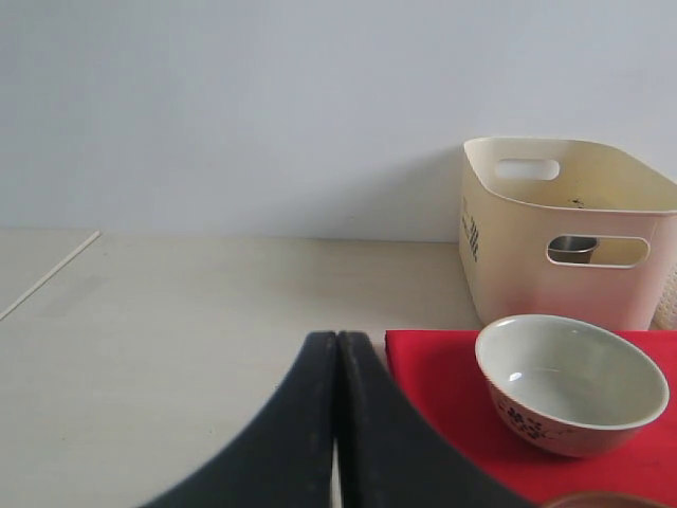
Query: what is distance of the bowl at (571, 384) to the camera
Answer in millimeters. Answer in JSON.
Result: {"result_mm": 394}
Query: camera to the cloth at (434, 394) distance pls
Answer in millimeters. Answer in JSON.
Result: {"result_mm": 397}
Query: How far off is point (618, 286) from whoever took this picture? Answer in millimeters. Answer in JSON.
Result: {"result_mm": 441}
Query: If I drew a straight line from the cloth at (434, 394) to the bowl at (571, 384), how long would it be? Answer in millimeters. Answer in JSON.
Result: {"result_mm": 103}
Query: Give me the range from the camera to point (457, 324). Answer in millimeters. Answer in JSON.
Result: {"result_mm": 506}
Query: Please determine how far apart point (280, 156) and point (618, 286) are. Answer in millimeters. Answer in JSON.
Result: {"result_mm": 374}
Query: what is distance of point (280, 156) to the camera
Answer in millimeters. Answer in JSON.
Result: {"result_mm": 615}
